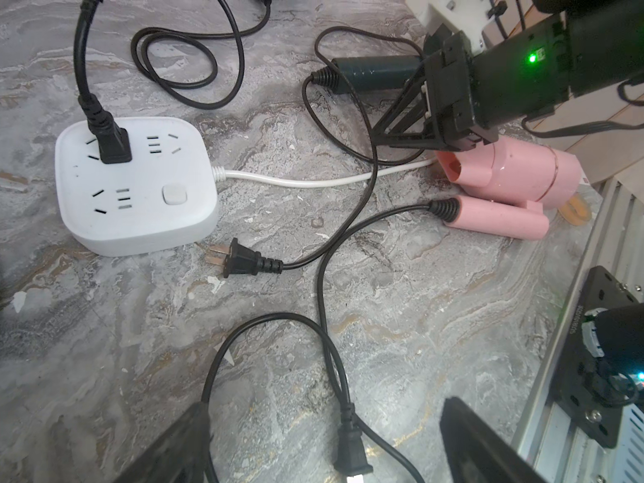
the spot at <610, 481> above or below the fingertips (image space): Below.
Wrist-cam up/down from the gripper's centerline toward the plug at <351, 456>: Down.
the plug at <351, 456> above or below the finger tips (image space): Below.
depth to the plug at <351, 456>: 7 inches.
